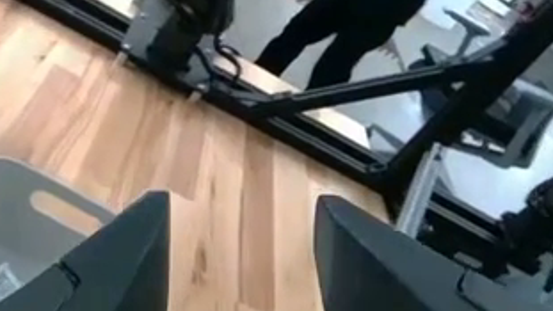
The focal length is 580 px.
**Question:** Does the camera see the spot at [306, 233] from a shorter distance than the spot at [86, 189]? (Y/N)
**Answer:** N

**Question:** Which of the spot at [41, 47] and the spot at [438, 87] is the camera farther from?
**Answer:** the spot at [438, 87]

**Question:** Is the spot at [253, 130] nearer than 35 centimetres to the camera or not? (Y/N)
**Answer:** N

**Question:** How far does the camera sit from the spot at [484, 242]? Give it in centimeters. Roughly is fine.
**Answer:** roughly 88 centimetres

